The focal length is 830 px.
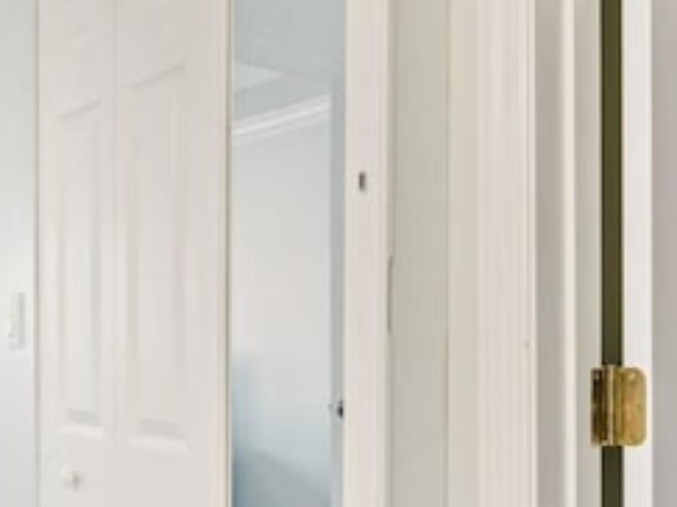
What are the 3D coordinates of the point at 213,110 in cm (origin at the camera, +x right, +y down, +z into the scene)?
(-16, -19, 126)

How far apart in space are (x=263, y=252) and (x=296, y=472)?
0.99ft

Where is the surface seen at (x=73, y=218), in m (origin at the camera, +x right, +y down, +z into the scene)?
(-0.50, -0.06, 1.80)

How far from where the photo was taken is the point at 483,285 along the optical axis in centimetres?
93

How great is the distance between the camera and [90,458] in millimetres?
1694

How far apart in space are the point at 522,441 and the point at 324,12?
1.96ft

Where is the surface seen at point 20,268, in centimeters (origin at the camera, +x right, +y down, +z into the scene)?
(-67, 5, 202)

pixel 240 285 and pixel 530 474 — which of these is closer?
pixel 530 474

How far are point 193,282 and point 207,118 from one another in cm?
23

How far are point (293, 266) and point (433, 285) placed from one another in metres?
0.23

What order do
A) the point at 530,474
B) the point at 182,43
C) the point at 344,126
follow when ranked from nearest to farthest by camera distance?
1. the point at 530,474
2. the point at 344,126
3. the point at 182,43

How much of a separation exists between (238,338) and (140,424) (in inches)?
18.0

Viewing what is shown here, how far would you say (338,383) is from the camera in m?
1.04

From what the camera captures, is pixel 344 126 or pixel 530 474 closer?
pixel 530 474

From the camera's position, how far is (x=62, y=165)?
6.07 feet

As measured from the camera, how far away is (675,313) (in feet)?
3.17

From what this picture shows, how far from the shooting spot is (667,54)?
38.7 inches

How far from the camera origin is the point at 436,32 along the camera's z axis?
3.35 ft

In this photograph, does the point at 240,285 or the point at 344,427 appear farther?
the point at 240,285

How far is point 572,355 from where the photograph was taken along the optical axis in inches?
35.6

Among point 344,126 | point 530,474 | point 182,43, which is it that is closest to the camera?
point 530,474

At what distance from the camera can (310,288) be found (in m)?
1.11

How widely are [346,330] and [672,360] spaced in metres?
0.40
